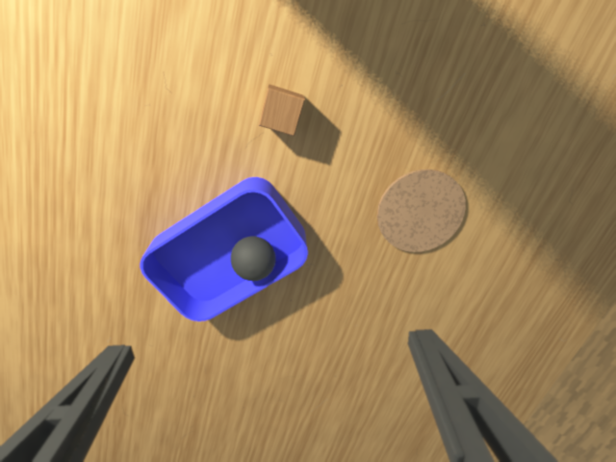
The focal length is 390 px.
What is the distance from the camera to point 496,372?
1.624ft

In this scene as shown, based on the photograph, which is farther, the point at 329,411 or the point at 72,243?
the point at 329,411

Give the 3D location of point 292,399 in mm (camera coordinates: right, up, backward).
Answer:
(-20, -212, -494)

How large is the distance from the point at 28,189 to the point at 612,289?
0.616 m

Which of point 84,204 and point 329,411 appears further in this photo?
point 329,411

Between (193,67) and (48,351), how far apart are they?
352 millimetres

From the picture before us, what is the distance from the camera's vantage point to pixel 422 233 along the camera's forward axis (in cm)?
39.7

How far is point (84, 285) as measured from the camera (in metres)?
0.405

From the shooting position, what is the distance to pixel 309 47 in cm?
32.0

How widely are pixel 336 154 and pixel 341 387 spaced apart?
29.5 centimetres

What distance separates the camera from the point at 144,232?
0.383 metres

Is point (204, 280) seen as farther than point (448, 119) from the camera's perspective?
Yes

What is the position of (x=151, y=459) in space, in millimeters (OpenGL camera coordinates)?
(-210, -307, -528)

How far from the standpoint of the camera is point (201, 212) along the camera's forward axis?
35.8 cm

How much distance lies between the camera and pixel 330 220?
0.389m

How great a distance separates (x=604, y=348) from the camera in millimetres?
1721

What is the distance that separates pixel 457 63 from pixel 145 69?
0.259 metres
